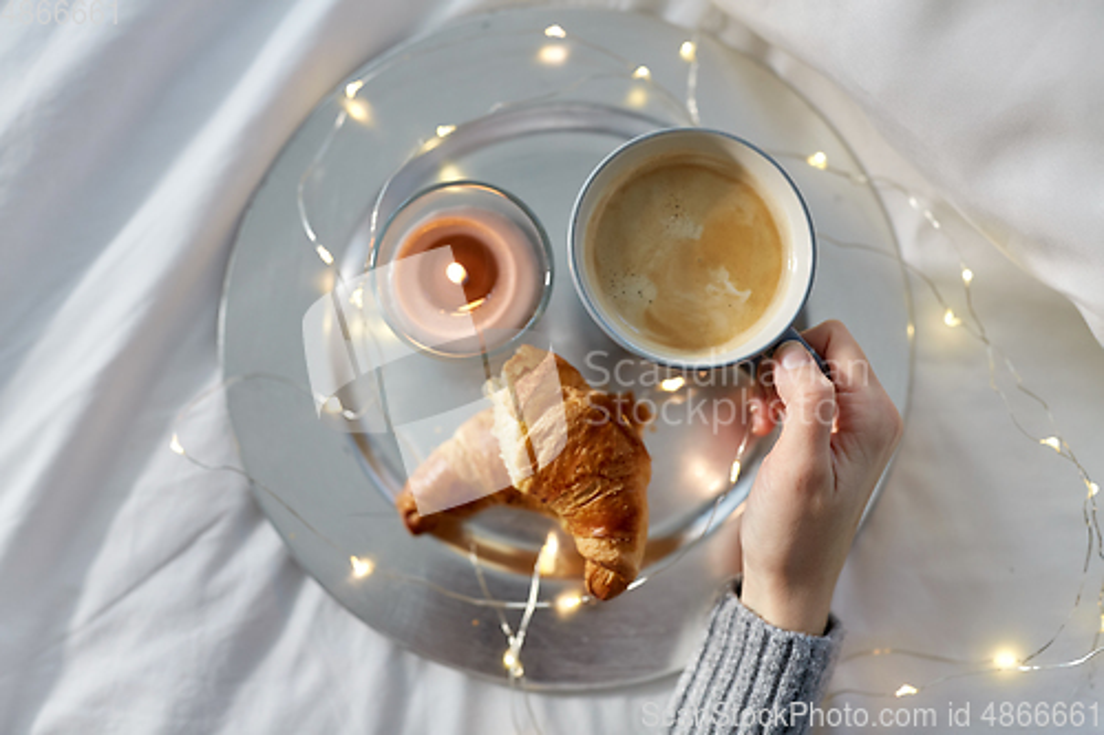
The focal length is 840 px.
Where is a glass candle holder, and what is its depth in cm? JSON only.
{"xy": [462, 270], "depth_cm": 38.3}
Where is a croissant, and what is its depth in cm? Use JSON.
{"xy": [550, 464], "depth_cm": 36.3}
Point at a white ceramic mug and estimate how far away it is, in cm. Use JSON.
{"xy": [771, 197], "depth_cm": 37.4}
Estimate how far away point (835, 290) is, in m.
0.404
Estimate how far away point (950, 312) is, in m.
0.413
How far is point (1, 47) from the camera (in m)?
0.424
